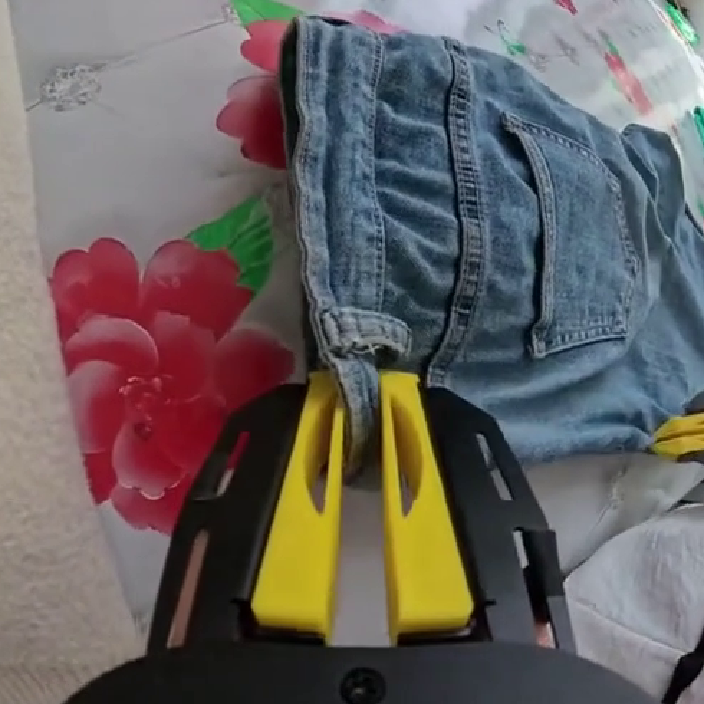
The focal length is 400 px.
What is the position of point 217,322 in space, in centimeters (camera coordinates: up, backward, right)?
(1.3, -17.4, -6.0)

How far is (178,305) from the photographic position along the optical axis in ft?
0.551

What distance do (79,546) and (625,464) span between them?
0.379 m

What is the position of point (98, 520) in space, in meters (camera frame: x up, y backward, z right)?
(-0.065, -0.133, -0.101)

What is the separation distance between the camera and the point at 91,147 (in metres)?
0.155

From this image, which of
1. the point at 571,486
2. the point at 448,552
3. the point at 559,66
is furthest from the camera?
the point at 559,66

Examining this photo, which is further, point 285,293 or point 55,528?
point 285,293

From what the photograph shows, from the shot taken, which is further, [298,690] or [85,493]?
[85,493]

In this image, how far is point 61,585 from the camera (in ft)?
0.353

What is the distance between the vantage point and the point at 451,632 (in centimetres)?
5.8

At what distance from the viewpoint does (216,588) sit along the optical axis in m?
0.062

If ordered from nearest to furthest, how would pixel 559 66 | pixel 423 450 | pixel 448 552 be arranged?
pixel 448 552 → pixel 423 450 → pixel 559 66

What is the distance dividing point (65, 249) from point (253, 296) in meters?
0.089

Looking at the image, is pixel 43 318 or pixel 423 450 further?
pixel 43 318

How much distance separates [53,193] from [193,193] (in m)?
0.066

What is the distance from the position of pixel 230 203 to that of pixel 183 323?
6.2 cm

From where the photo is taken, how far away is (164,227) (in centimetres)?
16.8

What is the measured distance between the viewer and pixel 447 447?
91 mm

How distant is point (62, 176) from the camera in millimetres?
149

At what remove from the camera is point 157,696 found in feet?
0.133

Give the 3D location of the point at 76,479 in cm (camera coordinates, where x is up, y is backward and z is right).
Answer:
(-4.6, -12.7, -10.4)

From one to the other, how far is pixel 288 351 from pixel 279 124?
121mm

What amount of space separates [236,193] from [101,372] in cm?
10.2
